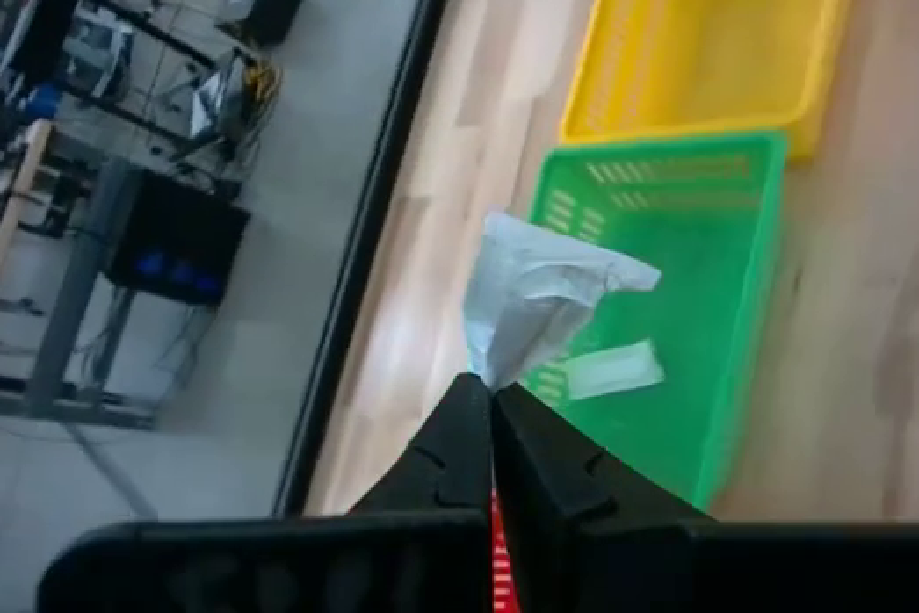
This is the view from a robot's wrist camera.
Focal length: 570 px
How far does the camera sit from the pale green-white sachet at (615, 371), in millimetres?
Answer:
287 millimetres
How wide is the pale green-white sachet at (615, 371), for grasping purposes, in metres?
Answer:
0.022 metres
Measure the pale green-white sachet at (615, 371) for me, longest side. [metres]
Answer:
0.048 metres
